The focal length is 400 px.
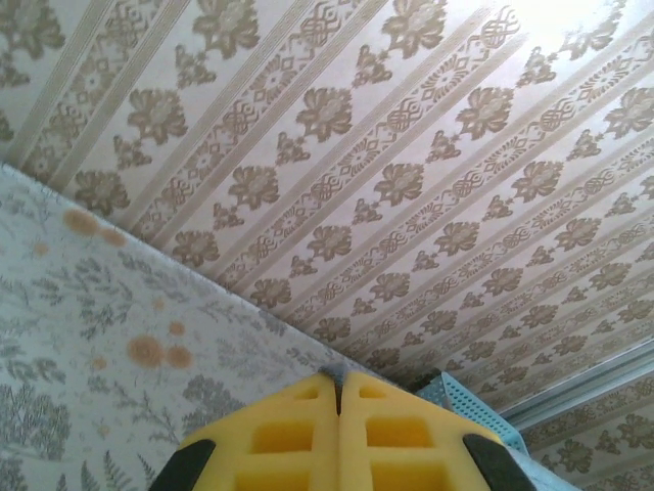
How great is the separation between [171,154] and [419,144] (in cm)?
31.0

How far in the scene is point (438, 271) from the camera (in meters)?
0.650

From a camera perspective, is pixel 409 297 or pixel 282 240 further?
pixel 409 297

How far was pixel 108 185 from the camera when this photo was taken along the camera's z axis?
0.504 metres

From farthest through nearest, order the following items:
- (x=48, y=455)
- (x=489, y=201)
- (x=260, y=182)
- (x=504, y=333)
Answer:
(x=504, y=333) > (x=489, y=201) > (x=260, y=182) > (x=48, y=455)

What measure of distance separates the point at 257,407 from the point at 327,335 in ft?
2.177

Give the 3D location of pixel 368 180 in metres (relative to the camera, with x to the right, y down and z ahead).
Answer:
(0.051, -0.088, 0.533)

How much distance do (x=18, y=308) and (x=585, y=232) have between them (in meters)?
0.745

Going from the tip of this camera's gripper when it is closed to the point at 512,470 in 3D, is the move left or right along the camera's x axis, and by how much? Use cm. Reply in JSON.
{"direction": "right", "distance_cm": 2.4}

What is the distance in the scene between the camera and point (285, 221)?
0.563m

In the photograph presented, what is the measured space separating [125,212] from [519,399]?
0.926 meters

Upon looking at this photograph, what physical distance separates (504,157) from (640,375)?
2.152 ft

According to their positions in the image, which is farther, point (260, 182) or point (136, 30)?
point (260, 182)

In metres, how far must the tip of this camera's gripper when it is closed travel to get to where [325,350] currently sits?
0.618

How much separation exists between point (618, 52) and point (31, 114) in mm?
671

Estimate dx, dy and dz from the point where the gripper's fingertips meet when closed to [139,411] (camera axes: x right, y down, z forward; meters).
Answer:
(-0.195, 0.133, 0.304)

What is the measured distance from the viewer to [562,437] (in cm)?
88.0

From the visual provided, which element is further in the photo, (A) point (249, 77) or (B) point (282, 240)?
(B) point (282, 240)

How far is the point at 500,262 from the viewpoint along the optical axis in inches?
25.53

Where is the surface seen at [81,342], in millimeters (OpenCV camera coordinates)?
(-251, 96, 397)

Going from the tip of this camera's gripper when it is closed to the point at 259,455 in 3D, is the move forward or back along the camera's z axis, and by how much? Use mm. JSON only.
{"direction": "back", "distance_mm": 34}

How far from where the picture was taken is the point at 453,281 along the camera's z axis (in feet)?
2.188

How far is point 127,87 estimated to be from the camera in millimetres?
433

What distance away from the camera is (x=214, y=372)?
49.3 cm

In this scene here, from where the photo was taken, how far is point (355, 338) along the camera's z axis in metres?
0.736

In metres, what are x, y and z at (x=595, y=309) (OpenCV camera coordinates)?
(0.502, 0.120, 0.747)

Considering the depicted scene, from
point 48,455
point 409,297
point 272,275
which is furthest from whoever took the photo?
point 409,297
